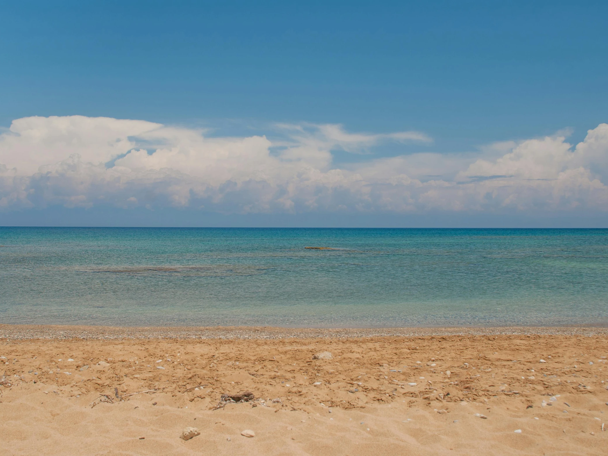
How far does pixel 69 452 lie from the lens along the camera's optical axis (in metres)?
5.08

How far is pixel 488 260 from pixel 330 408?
35637 mm

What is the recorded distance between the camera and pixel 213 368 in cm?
800

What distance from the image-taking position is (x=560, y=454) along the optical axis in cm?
512

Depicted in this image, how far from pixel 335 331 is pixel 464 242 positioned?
68426 millimetres

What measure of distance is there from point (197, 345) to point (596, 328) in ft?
40.3

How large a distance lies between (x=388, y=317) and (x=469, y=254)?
34.7 meters

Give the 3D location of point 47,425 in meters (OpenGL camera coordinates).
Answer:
(-3.70, -2.85, -5.76)

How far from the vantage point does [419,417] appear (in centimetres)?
603

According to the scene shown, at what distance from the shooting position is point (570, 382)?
7.27 metres

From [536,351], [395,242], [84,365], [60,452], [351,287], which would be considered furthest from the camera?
[395,242]

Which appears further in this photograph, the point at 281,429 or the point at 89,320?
the point at 89,320

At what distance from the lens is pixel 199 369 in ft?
26.2

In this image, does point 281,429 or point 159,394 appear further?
point 159,394

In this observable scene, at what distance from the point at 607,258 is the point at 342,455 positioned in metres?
43.7

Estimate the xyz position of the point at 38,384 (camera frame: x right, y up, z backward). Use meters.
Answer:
(-4.68, -2.77, -7.03)

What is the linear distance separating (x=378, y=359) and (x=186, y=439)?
4624 mm

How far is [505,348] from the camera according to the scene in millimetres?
9901

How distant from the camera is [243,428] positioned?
5.71 m

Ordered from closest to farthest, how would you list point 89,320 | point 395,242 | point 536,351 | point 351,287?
point 536,351 < point 89,320 < point 351,287 < point 395,242

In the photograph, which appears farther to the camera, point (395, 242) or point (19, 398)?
point (395, 242)

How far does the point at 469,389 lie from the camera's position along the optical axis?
6.99 m

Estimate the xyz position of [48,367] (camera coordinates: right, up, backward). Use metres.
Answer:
(-5.04, -2.75, -7.85)
